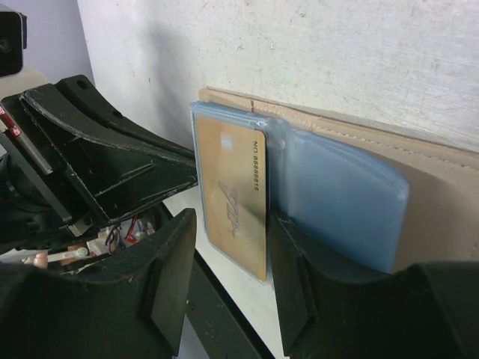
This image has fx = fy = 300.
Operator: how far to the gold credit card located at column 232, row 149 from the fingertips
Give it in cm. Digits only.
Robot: 3.3
